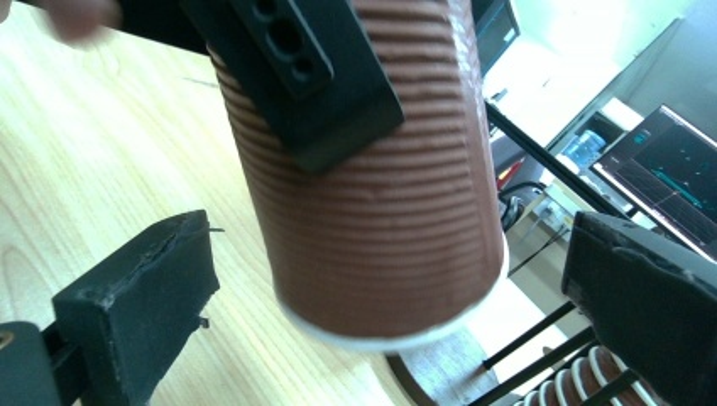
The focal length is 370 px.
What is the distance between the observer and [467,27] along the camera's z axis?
0.288 feet

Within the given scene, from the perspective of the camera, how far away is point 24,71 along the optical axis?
24.9 cm

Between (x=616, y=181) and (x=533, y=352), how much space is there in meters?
1.54

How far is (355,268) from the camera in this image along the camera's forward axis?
0.08m

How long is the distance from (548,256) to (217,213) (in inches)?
57.63

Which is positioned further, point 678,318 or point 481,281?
point 481,281

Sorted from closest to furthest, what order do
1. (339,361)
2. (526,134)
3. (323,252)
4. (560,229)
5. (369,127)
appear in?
(369,127), (323,252), (339,361), (526,134), (560,229)

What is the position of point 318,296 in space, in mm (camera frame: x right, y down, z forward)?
(-10, 23, 91)

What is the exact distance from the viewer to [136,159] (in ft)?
0.82

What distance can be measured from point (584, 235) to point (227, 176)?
0.869ft

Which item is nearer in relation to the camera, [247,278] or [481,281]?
[481,281]

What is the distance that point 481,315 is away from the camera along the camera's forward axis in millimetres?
384

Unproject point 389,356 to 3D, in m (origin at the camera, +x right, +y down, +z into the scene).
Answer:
(0.022, 0.105, 0.250)

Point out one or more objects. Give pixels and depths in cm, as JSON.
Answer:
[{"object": "ribbed brown wall", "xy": [372, 161], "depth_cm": 7.1}]

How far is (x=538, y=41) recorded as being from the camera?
4.16m

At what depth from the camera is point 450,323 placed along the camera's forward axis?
0.308 feet

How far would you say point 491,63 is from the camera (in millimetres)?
1851

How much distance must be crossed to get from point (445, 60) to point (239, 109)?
0.04 metres
